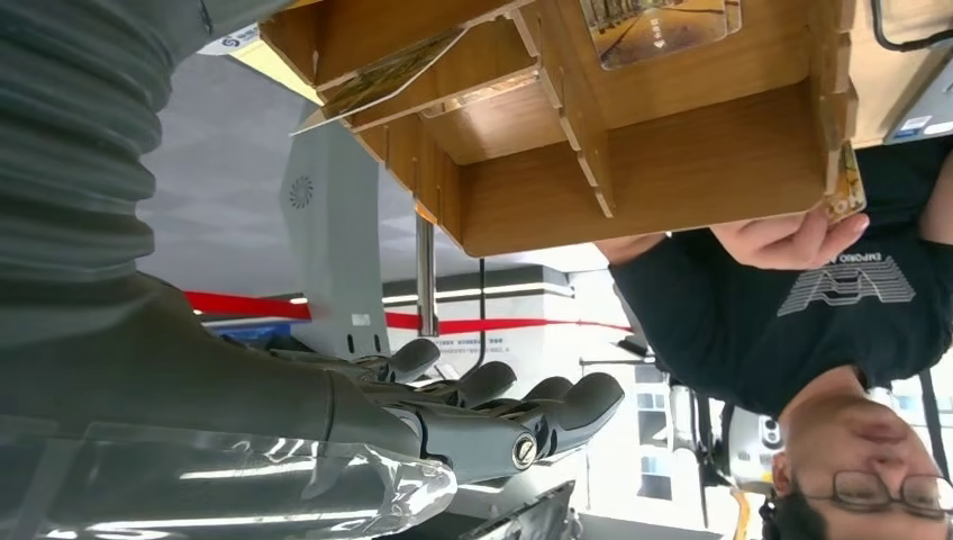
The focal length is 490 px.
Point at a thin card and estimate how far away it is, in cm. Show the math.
Pixel: (640, 28)
Edge pixels: (590, 34), (727, 34)
Size in the image = 727 − 590 = 137 px
Physical size ≈ 6.0 cm
Distance from the camera = focal length × physical size ÷ size in the image = 490 × 6.0 ÷ 137 = 21.5 cm
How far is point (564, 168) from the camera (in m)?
0.287
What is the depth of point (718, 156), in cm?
24.6
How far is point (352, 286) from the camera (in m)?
1.288
